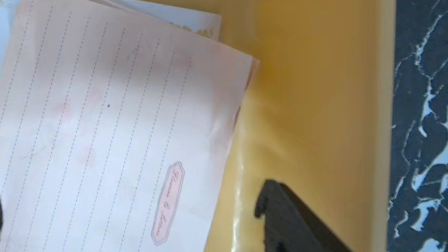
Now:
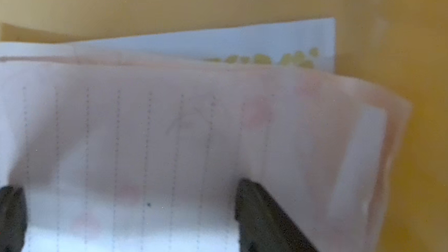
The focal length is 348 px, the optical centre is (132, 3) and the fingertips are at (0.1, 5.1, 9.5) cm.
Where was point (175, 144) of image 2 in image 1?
[131, 66]
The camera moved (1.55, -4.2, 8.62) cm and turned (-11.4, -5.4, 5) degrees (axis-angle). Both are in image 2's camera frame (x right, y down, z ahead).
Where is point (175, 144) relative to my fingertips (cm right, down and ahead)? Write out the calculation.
Same point in image 1: (131, 66)
Lens distortion: small
Corrected for the turn = (131, 66) rotated by (11.4, 5.4, -5) degrees = (166, -5)
Shift in y = -5 − 144 = -149 px
Pixels from centre = -5 − 3 = -8 px
Depth = (focal length × move down − pixels from centre × move ahead) / shift = (348 × (-4.2) − (-8) × 8.62) / (-149) = (-1461.6 − (-68.96)) / (-149) = -1392.64 / (-149) = 9.3 cm
Right of the camera ≈ 1.2 cm
Down from the camera ≈ 3.5 cm
Offset = (right, down, depth) − fingertips = (1.2, 3.5, 9.3) − (0.1, 5.1, 9.5) = (1.1, -1.6, -0.2) cm
If I closed now, would that point be between the fingertips? maybe
